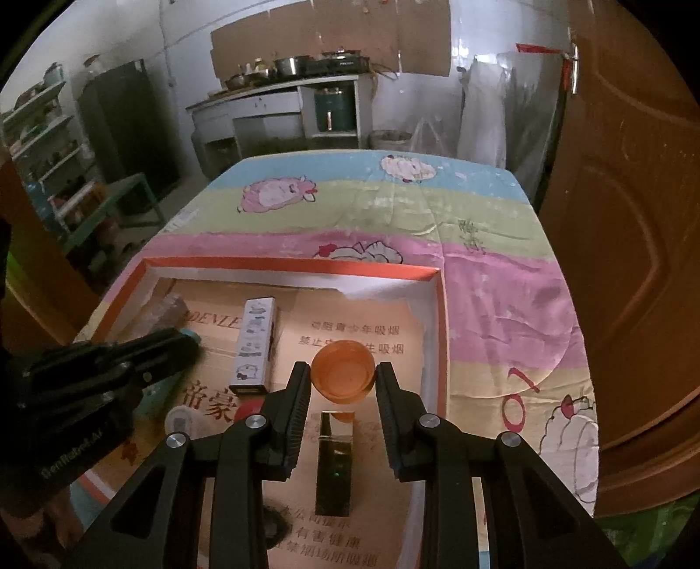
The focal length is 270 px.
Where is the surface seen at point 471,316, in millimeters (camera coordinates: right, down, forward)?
(99, 13, 196)

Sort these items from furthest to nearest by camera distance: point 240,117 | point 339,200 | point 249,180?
point 240,117 > point 249,180 > point 339,200

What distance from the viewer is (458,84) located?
1232 mm

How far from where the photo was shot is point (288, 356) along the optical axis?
18.2cm

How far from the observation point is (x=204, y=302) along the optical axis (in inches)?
8.80

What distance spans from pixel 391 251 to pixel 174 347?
196 millimetres

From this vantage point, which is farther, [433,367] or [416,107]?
[416,107]

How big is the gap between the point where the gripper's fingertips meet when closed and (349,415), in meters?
0.026

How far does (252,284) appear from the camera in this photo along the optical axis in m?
0.232

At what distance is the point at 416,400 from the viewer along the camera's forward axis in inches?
3.63

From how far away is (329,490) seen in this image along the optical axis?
11.1cm

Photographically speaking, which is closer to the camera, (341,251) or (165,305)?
(165,305)

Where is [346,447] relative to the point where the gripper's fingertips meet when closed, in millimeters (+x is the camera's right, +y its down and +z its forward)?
(0, 39, -4)

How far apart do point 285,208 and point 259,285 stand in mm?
134

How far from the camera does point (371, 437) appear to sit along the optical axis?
142mm

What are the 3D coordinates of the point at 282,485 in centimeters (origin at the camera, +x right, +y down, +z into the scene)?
(-3.6, 10.8, 12.7)

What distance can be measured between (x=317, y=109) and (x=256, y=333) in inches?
63.49

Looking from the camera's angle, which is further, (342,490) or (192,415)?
(192,415)

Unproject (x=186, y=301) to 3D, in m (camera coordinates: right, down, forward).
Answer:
(-0.152, 0.002, 0.227)

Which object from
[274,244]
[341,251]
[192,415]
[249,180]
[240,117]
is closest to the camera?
[192,415]

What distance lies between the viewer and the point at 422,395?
0.506ft

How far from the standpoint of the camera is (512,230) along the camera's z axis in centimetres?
26.4

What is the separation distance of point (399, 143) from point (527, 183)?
822mm

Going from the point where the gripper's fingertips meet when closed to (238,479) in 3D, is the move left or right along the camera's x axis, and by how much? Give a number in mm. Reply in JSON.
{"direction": "left", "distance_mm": 28}

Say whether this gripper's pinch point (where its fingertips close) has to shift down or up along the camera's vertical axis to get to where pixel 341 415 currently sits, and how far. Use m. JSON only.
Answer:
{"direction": "down", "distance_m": 0.025}

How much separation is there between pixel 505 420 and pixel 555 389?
2.09 inches

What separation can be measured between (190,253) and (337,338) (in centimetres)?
22.0
